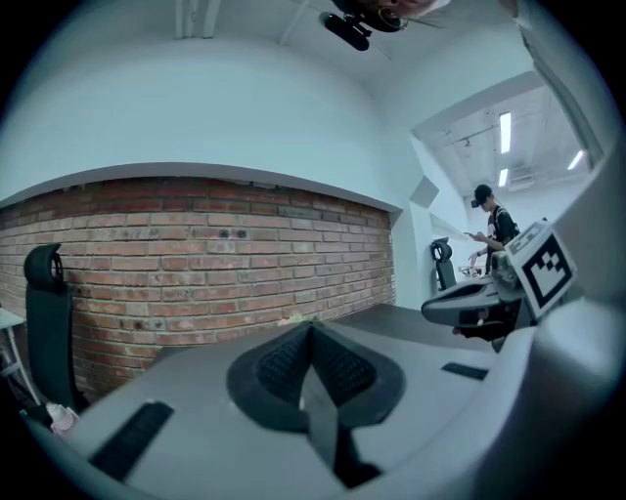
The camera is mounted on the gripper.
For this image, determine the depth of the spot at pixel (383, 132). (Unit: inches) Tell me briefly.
Around 40.3 in.
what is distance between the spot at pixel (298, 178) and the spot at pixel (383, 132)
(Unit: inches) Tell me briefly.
Estimated: 43.6 in.
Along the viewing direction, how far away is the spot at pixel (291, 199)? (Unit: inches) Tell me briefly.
27.3 in or so.
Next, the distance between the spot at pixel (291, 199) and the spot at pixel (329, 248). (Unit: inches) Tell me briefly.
Roughly 12.3 in.
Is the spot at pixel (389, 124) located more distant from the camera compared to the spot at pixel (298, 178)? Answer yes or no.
Yes.
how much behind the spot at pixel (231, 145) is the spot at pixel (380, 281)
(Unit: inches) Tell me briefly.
Around 20.2 in deeper.
